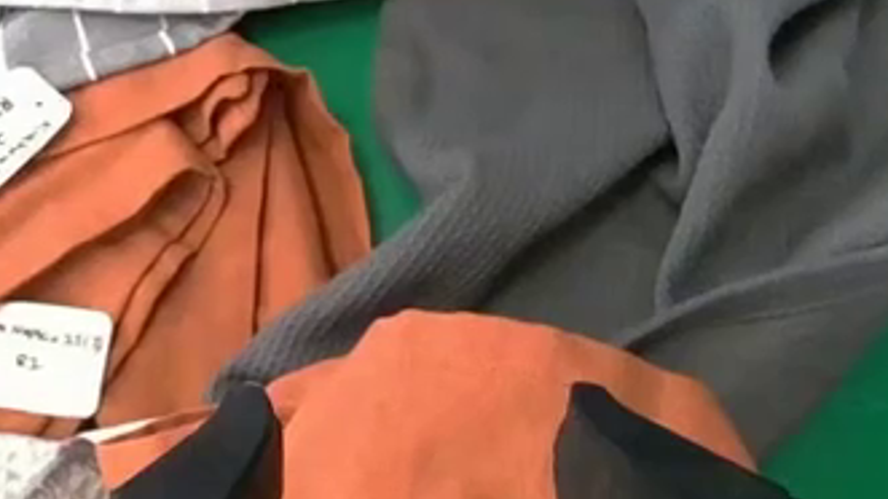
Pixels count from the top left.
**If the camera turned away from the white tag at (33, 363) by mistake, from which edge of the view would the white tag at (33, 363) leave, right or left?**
left

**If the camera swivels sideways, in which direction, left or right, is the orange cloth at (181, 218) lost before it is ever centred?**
right

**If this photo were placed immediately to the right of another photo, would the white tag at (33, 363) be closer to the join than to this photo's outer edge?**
yes

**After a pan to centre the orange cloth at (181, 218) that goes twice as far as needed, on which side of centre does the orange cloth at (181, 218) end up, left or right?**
right

